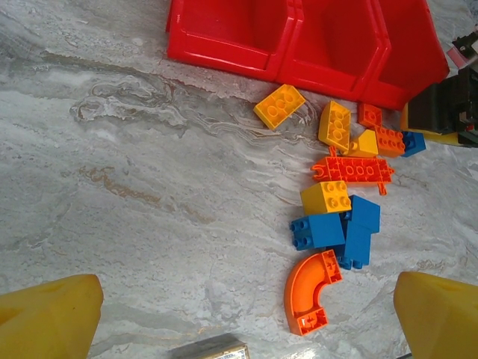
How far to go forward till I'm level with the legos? 24.8 centimeters
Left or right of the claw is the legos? right
